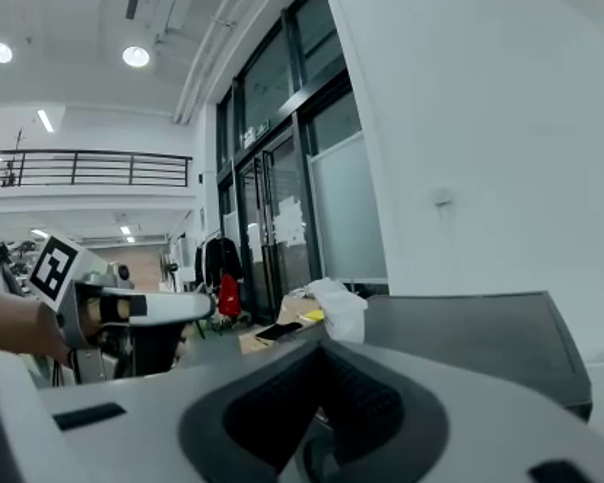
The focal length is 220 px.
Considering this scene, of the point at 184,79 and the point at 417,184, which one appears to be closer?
the point at 417,184

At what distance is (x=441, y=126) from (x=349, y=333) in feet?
3.438

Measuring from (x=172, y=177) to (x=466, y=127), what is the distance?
204.45 inches

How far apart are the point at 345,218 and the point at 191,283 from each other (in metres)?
3.221

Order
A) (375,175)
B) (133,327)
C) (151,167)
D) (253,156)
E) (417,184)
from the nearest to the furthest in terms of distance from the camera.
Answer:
(133,327) → (417,184) → (375,175) → (253,156) → (151,167)

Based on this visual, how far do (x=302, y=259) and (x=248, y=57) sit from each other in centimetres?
359.4

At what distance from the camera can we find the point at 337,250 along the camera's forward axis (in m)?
1.943

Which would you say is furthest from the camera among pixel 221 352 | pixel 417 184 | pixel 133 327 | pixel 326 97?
pixel 221 352

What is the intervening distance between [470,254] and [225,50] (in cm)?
457.4

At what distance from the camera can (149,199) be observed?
13.390 feet

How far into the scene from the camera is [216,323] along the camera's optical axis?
9.873ft

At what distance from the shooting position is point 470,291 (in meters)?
0.853

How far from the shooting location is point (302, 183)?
6.958 feet

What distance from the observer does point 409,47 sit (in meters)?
0.898

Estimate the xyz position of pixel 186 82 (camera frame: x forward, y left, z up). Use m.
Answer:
(3.527, 2.367, 3.121)

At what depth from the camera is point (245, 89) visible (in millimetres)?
3359

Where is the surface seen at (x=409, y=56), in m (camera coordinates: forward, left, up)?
(0.913, -0.588, 1.040)

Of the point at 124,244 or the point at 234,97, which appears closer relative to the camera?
the point at 234,97

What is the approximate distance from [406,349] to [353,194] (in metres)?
1.522

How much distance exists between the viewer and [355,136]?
5.514 ft

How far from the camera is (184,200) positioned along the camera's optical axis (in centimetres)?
449.9

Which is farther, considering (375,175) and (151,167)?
(151,167)

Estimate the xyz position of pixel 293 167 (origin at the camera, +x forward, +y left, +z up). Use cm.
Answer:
(230.8, 9.3, 80.8)
